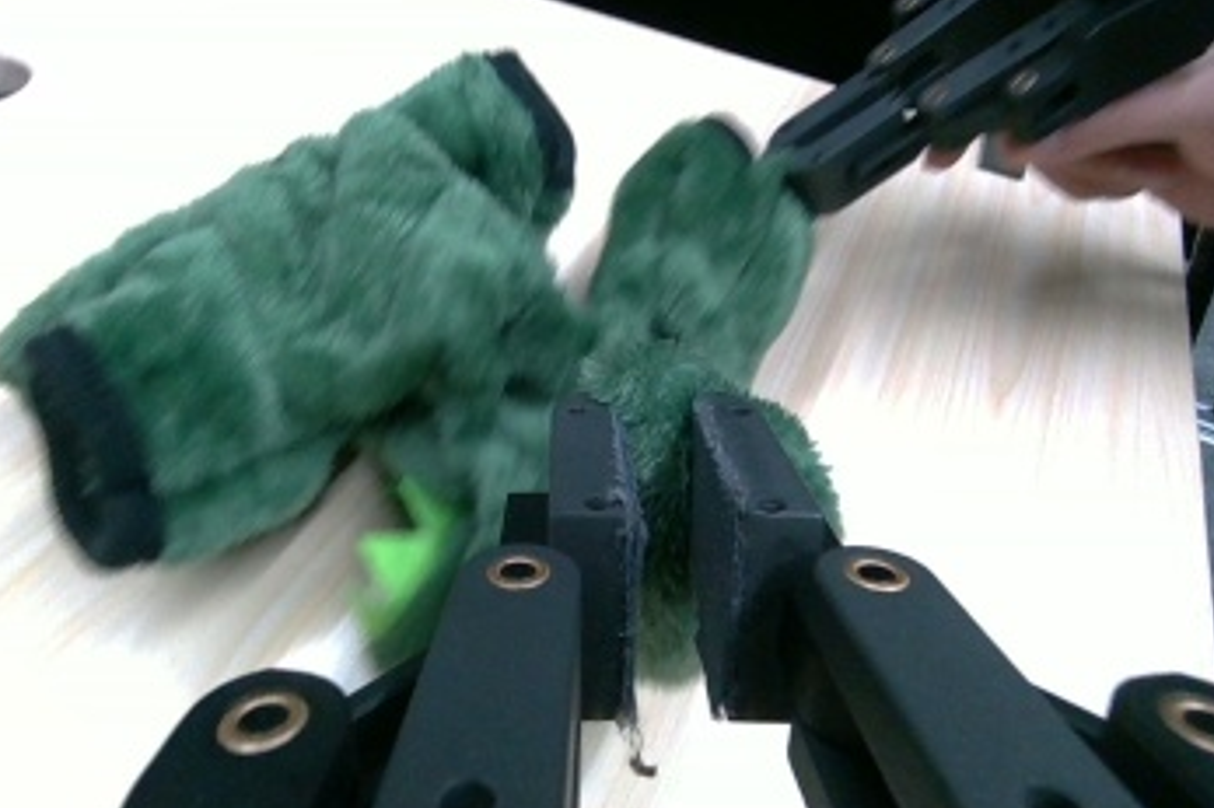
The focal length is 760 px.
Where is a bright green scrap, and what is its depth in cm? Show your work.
Location: (411, 568)
Opposite edges: (360, 617), (438, 500)
Size in pixels = √((438 − 360)² + (617 − 500)²) = 141 px
Real size ≈ 3.6 cm
Distance from the camera = focal length × real size / size in pixels = 760 × 3.6 / 141 = 19.4 cm
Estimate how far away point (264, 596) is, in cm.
19.3
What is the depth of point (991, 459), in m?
0.246
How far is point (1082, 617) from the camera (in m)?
0.211
